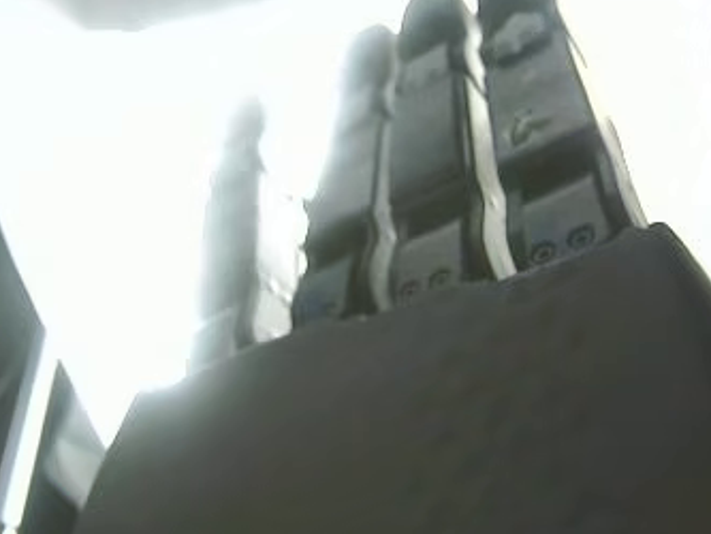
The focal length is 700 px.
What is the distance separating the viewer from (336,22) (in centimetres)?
39.1

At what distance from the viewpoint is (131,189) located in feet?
1.723

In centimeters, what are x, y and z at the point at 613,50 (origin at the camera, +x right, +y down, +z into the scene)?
(12.2, -10.3, 33.6)

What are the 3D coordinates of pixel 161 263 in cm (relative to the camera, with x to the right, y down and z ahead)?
(-15.4, -0.2, 54.9)

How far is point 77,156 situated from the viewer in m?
0.533

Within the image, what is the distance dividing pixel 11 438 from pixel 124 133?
0.908 feet

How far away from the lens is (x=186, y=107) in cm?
46.8

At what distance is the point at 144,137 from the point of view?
49.7 centimetres

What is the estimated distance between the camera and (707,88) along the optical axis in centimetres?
32.4

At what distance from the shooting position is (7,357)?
607mm

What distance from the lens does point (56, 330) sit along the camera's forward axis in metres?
0.633

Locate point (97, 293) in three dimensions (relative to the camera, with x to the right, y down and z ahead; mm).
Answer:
(-221, 23, 592)

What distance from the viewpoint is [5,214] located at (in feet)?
1.969

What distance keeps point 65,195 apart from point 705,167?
0.455m
